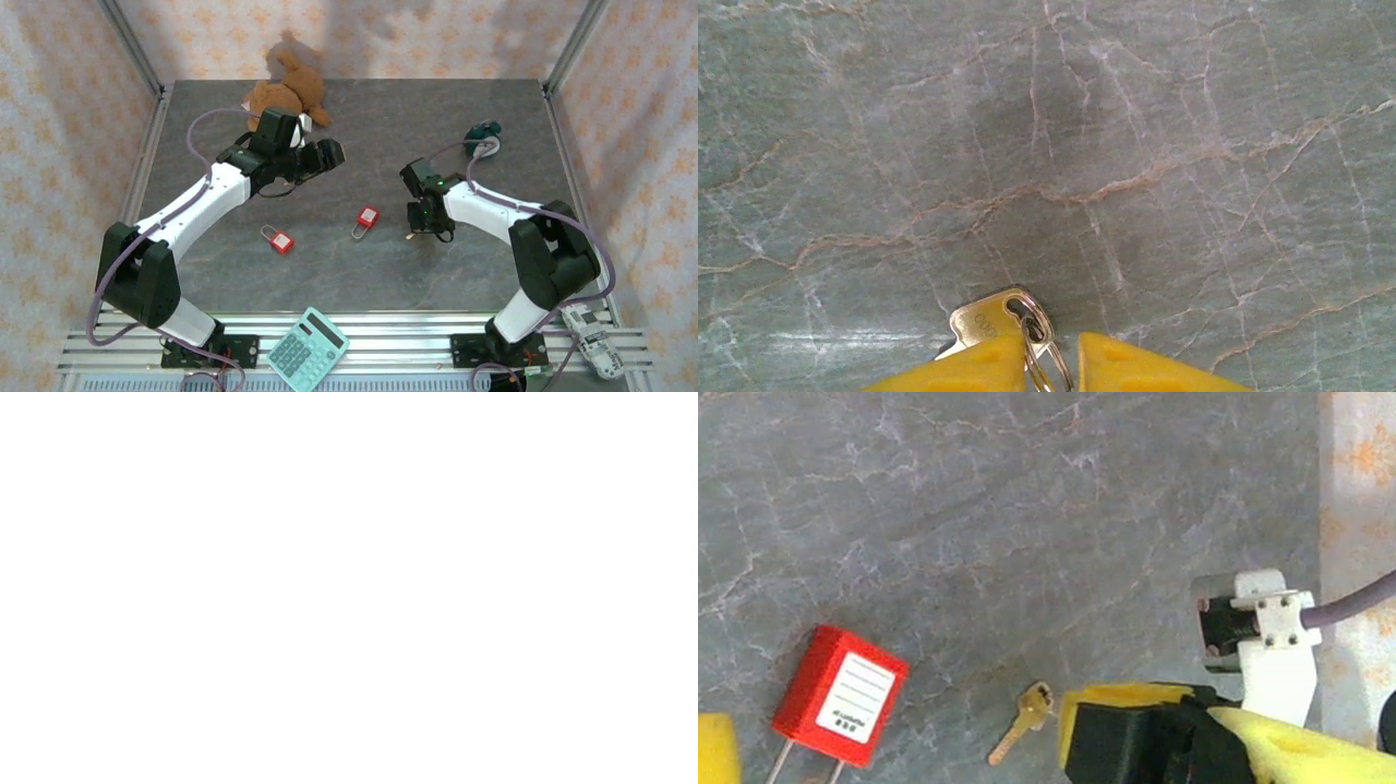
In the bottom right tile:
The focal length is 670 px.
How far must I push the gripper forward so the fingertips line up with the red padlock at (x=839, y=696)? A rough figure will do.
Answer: Around 13 centimeters to go.
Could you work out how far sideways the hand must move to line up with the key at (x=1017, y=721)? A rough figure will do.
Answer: Just about 3 centimeters to the right.
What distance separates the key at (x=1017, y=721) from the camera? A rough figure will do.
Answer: Depth: 35 centimeters.
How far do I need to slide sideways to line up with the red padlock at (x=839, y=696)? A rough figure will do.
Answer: Best guess: 5 centimeters to the left.
